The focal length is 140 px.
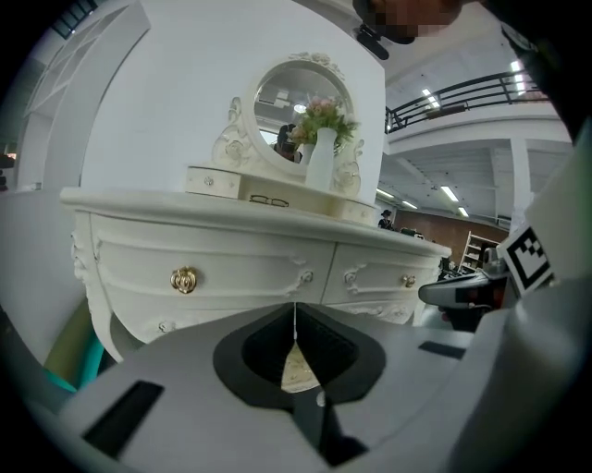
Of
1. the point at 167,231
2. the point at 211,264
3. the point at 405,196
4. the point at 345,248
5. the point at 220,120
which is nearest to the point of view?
the point at 167,231

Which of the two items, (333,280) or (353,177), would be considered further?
(353,177)

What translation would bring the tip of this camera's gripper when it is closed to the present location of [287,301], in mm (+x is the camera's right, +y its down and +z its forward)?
(-18, 50, 96)

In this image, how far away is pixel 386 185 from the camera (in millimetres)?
4073

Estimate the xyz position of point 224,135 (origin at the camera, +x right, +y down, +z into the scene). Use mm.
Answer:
(-255, -371, 416)

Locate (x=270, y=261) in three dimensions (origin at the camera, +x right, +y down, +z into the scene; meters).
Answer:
(-0.031, 0.034, 0.180)

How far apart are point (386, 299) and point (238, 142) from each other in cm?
66.5

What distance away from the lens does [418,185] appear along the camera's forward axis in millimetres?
3072

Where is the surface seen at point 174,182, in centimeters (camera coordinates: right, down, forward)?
(-44.5, -20.0, 40.8)

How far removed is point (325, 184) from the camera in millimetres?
481

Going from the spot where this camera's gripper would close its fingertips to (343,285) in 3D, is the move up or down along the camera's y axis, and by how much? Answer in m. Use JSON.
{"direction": "down", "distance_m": 0.034}

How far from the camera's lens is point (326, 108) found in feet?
1.258

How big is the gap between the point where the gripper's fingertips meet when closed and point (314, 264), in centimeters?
9.7

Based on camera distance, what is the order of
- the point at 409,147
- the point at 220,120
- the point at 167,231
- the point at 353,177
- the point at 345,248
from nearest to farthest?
the point at 167,231 < the point at 345,248 < the point at 220,120 < the point at 353,177 < the point at 409,147

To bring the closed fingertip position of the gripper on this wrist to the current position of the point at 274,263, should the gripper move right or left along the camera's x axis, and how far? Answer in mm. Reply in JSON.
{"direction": "left", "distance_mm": 34}

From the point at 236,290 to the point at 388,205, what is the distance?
19.846 feet

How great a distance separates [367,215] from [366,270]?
0.360m

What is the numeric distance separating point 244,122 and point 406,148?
286.3cm

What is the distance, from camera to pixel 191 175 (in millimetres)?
337

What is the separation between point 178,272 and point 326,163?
0.522 m

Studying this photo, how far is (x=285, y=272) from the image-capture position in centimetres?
19.1

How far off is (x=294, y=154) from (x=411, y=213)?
21.491 ft

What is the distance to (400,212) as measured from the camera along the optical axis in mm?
5169

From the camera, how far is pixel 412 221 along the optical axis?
4.760 meters

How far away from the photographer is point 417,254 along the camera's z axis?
0.250 meters

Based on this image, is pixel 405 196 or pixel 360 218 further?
pixel 405 196

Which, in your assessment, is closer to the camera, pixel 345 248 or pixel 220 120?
pixel 345 248
